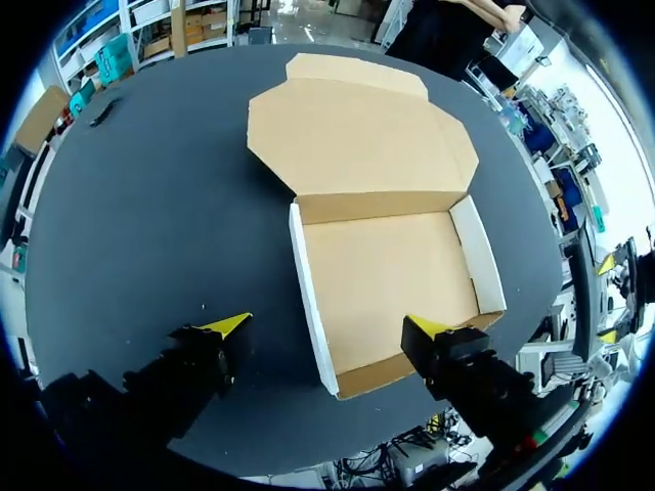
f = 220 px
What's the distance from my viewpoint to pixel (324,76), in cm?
about 18.1 centimeters

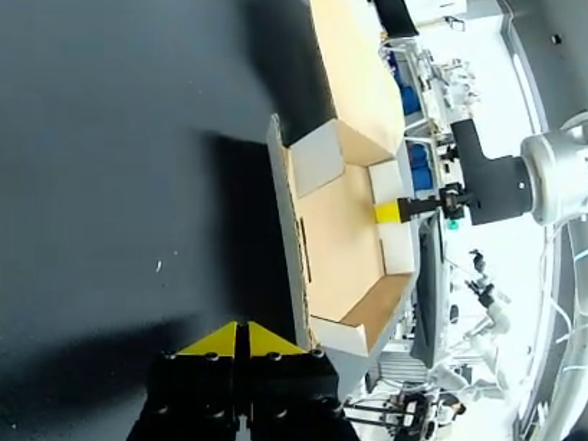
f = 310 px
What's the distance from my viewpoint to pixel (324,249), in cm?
about 22.3 centimeters

